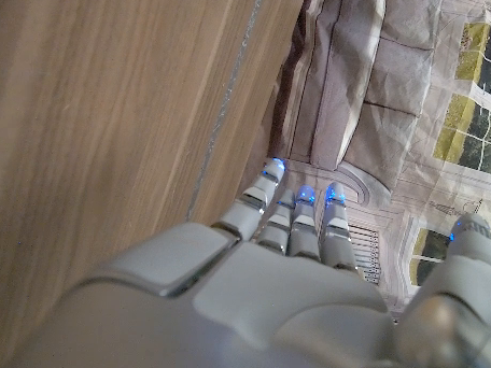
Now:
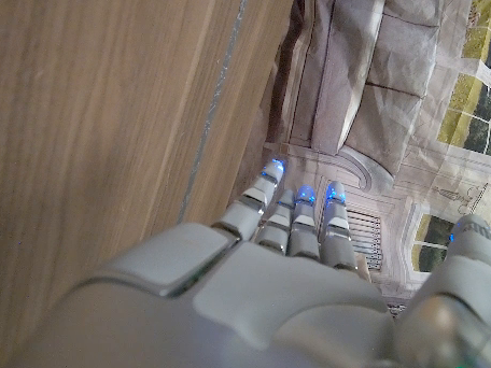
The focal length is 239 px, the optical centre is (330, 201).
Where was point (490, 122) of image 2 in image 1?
[483, 139]
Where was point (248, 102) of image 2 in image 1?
[250, 120]
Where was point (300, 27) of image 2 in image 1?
[301, 49]
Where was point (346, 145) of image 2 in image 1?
[344, 161]
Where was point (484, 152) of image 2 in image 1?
[478, 168]
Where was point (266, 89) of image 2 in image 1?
[268, 107]
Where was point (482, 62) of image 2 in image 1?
[475, 83]
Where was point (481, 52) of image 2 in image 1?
[474, 73]
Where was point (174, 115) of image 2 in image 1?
[182, 136]
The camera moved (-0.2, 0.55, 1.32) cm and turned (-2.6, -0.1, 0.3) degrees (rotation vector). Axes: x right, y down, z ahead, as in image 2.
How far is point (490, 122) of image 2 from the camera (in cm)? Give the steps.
In image 1: (483, 139)
Lens distortion: small, but non-square pixels can throw off triangulation
Depth ~ 59.8 cm
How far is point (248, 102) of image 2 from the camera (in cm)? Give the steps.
In image 1: (250, 120)
Lens distortion: small, but non-square pixels can throw off triangulation
Depth ~ 50.4 cm
